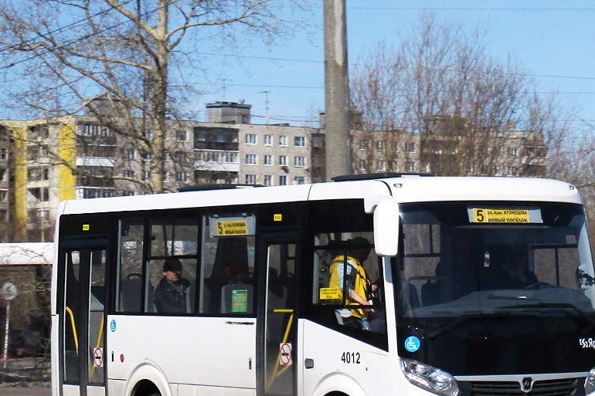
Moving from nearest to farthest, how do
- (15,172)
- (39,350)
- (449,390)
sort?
(449,390), (15,172), (39,350)

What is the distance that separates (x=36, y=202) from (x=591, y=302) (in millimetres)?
26605

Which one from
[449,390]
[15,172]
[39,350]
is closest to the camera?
[449,390]

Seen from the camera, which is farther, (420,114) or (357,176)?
(420,114)

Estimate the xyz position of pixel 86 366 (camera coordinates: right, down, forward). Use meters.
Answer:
(-2.50, 2.00, 14.27)

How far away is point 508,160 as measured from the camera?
3603 cm

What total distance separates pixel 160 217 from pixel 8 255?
22.7 m

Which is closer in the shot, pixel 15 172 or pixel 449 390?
pixel 449 390

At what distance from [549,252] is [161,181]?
66.4 feet

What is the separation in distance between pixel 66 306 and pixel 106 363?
1133 millimetres

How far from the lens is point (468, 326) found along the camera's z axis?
393 inches

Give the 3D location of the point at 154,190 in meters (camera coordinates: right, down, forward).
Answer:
(-3.53, -0.19, 29.80)

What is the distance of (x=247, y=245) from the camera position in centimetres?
1211

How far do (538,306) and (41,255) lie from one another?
82.5 ft

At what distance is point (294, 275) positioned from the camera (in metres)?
11.4

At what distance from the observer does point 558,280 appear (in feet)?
34.7

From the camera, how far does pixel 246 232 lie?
1214 cm

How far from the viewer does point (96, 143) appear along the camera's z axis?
29.6 metres

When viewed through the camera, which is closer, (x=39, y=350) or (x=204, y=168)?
(x=204, y=168)

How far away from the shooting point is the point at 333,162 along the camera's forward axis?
16.5 meters

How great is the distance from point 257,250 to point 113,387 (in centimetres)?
302

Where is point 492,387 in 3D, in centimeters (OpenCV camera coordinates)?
(165, 160, 999)

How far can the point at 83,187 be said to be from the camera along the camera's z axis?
30.0 meters
